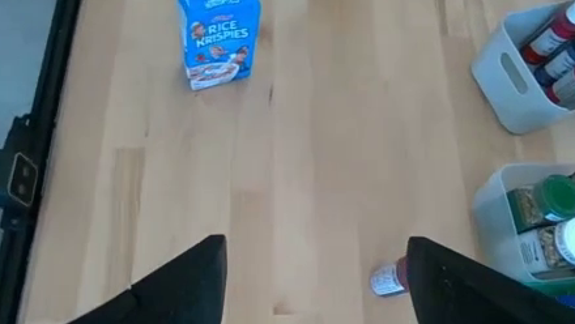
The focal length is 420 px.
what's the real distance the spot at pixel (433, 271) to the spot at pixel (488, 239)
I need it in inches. About 17.1 in, straight-line.
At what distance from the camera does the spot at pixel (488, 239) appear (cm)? Approximately 47.3 cm.
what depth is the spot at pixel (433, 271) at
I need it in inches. I'd say 3.5 in.
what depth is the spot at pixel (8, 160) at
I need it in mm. The spot at pixel (8, 160) sits about 378 mm away.
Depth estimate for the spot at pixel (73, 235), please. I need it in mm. About 416 mm.
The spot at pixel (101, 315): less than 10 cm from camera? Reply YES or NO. YES
